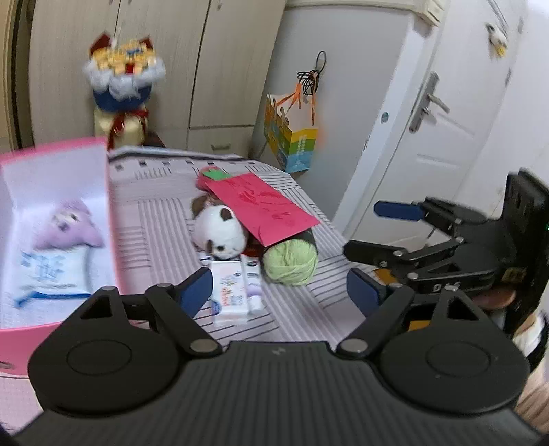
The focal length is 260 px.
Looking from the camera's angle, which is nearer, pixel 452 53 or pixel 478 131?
pixel 452 53

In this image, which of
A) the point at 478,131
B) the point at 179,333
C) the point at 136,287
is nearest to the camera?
the point at 179,333

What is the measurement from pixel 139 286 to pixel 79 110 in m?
0.860

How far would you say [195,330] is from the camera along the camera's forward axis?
2.73 inches

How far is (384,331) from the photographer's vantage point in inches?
2.56

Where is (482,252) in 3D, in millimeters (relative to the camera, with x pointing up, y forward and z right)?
(-33, 159, 168)

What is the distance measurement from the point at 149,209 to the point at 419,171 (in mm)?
989

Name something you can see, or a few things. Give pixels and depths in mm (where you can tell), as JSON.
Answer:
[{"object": "striped table", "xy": [151, 220], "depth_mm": 376}, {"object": "blue-printed tissue pack", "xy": [45, 271]}, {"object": "purple plush", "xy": [69, 226], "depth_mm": 259}, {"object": "red card", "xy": [261, 206], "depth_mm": 365}]

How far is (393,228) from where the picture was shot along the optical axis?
116.4 centimetres

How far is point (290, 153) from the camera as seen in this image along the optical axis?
880 mm

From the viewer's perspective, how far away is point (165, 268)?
318 mm

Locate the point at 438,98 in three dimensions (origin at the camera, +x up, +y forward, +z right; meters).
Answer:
(0.407, 0.714, 0.573)

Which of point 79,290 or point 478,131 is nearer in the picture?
point 79,290

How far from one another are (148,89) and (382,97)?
715 mm

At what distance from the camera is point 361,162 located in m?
0.767

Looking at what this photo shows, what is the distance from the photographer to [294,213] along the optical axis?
0.355 metres

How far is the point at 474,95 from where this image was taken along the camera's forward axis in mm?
782

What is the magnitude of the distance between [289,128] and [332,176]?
22.4 centimetres
